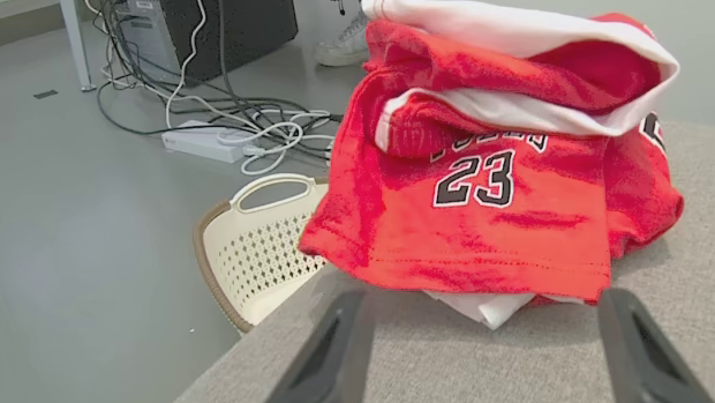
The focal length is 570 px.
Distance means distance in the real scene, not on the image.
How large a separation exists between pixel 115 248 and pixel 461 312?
86.6 cm

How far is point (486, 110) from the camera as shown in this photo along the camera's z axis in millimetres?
240

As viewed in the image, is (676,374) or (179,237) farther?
(179,237)

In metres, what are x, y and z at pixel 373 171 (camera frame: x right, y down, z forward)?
(0.008, -0.013, 0.258)

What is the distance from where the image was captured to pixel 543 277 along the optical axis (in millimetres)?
210

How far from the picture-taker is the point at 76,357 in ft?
2.603

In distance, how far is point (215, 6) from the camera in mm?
1536

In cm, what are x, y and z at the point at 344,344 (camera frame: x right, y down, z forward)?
(-0.2, 2.2, 9.0)

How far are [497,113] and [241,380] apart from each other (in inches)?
6.34

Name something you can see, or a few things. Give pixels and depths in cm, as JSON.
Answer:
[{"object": "garment", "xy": [502, 170], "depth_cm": 23.6}]

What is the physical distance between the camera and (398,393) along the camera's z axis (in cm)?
22.2

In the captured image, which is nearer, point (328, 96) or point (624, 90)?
point (624, 90)

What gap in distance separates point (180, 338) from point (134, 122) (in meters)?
0.764

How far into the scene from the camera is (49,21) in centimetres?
210.6

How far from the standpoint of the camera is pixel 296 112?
1.394 metres

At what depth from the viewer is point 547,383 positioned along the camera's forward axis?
0.675 feet

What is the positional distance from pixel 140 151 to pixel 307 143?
33.4 centimetres
